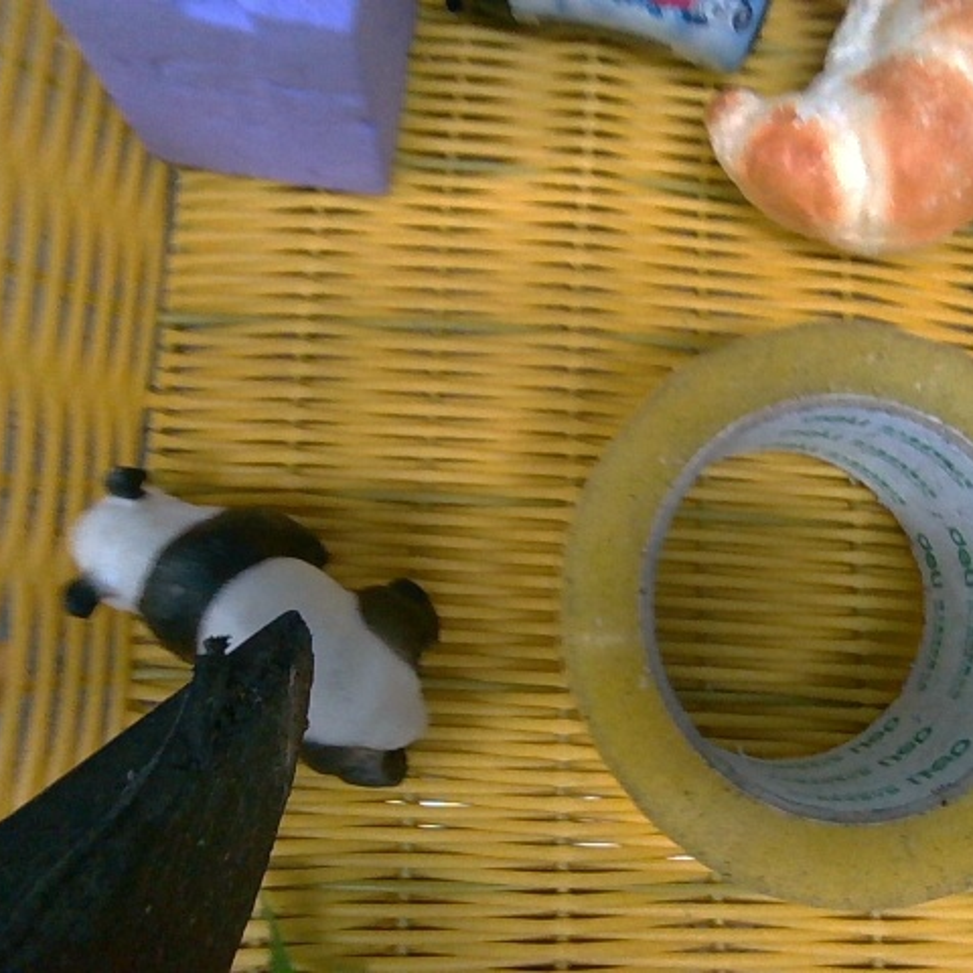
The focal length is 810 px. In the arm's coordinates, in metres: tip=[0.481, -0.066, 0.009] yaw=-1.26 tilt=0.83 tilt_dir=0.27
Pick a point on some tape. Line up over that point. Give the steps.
Tape: pixel (905, 815)
Going straight down, the gripper lands at: (609, 677)
Gap right in the image ≈ 0.055 m
Gap up in the image ≈ -0.023 m
Image right, in the arm's axes = (cos(yaw), sin(yaw)) = (cos(-1.26), sin(-1.26)) = (0.306, -0.952)
Image up, in the arm's axes = (-sin(yaw), cos(yaw)) = (0.952, 0.306)
Move = gap right · image right + gap up · image up = 0.055 · (0.306, -0.952) + (-0.023) · (0.952, 0.306) = (-0.005, -0.059) m
New position = tip + move = (0.481, -0.066) + (-0.005, -0.059) = (0.476, -0.125) m
Distance to move = √((-0.005)² + (-0.059)²) = 0.059 m
Lined up to begin with (within 0.02 m)? 0.059 ≥ 0.02, so no
